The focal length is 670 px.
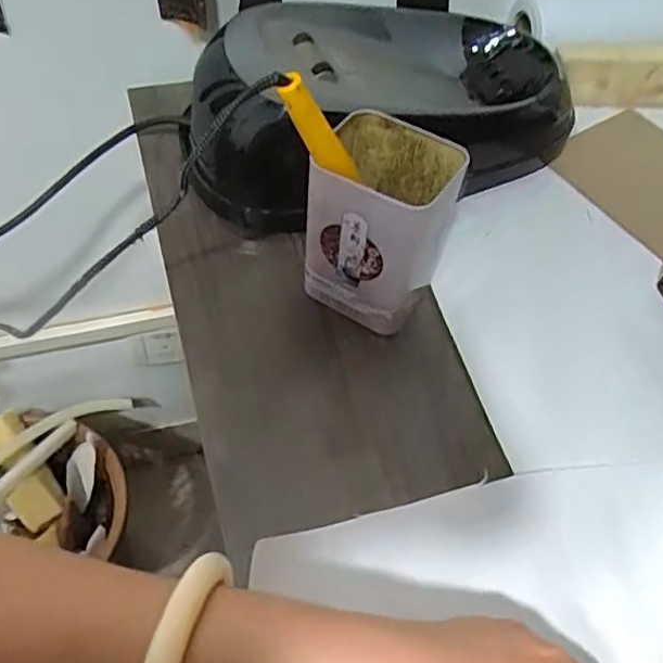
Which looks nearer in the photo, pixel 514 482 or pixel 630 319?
pixel 514 482

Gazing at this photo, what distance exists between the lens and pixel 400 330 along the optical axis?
436mm

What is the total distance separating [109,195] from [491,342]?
0.330m

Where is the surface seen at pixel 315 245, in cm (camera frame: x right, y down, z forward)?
(-1.0, -5.1, 40.1)

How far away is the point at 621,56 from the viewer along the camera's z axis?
0.567 metres

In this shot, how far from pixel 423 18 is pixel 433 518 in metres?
0.411

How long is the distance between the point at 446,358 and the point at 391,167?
0.409 ft

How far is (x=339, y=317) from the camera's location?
0.443 meters

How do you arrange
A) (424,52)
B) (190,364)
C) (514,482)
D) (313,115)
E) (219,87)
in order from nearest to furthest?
(313,115), (514,482), (190,364), (219,87), (424,52)

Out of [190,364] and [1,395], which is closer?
[190,364]

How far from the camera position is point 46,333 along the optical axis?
2.406 ft

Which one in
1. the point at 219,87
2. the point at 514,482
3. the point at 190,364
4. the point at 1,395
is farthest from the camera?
the point at 1,395

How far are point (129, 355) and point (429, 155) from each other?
539 millimetres

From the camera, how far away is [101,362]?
2.677 ft

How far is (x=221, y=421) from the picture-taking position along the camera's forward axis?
39.7 cm

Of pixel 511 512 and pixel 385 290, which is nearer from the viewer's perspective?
pixel 511 512

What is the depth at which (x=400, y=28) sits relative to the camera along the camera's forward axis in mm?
544

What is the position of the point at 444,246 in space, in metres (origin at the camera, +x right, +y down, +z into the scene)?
(0.079, -0.060, 0.473)

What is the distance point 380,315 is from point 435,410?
0.224 ft

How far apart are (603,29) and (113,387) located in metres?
0.693

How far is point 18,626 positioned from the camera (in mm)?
257

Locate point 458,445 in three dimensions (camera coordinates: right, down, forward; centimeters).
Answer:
(7.5, 6.7, 39.6)

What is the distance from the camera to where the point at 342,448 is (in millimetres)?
393
